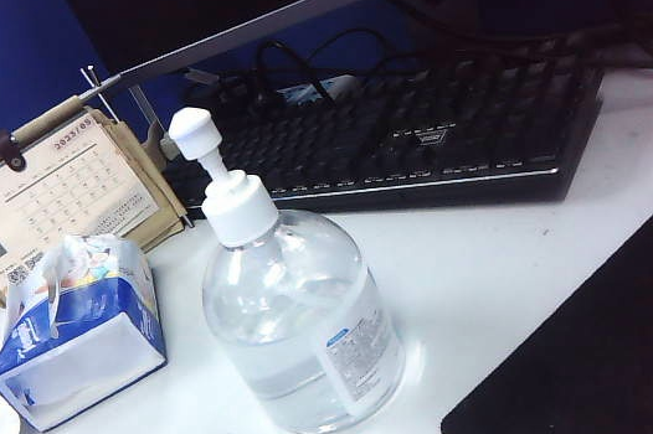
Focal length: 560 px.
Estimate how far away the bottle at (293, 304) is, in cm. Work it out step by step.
Real span ≈ 16.6 cm
Endpoints: (190, 108), (355, 423)
Span in the image = sqrt((355 - 190)^2 + (423 - 108)^2) = 356 px
Depth = focal length * real span / span in the image = 560 * 16.6 / 356 = 26.1 cm
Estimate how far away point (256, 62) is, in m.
0.628
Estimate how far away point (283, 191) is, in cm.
47.8
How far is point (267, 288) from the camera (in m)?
0.249
